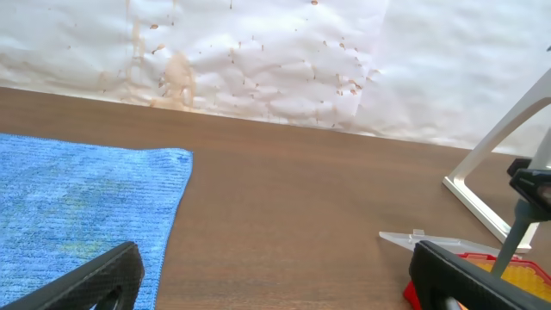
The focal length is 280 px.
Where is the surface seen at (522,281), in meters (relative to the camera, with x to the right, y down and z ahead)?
(0.241, 0.119, 0.264)

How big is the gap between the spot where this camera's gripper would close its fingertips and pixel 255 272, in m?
0.210

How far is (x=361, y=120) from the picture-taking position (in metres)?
0.646

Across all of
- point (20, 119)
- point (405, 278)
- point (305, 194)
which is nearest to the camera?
point (405, 278)

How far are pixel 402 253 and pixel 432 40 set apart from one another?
45.9 cm

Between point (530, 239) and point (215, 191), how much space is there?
0.439m

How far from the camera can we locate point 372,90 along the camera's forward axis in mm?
614

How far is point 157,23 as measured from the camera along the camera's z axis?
0.522 meters

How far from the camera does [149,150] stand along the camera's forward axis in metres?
0.437

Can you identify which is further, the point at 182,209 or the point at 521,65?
the point at 521,65

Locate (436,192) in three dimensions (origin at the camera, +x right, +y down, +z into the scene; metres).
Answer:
(0.294, 0.064, 0.489)

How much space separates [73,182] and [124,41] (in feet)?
1.026

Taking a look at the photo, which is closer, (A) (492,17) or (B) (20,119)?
(B) (20,119)

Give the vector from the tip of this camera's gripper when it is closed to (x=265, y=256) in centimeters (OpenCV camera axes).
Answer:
(-0.4, 7.5, 21.1)

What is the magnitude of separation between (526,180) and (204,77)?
0.523 metres

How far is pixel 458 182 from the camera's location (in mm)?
498

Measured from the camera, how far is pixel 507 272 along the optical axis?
269 mm

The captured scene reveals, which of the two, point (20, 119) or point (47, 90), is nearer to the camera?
point (20, 119)

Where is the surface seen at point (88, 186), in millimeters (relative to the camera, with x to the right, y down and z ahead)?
(-227, 38, 348)

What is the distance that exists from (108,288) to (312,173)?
40.9cm

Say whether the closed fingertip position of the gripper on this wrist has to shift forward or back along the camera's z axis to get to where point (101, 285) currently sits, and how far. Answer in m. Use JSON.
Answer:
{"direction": "back", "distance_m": 0.017}

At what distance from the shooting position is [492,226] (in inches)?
16.28

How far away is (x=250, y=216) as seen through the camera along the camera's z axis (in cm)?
35.9

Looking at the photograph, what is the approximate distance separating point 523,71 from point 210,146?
0.708 metres

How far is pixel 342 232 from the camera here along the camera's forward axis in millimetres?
361

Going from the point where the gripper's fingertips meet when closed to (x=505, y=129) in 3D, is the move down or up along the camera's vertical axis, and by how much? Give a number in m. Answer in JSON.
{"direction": "up", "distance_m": 0.076}

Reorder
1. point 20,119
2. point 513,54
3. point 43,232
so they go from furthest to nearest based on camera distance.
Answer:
point 513,54 > point 20,119 > point 43,232
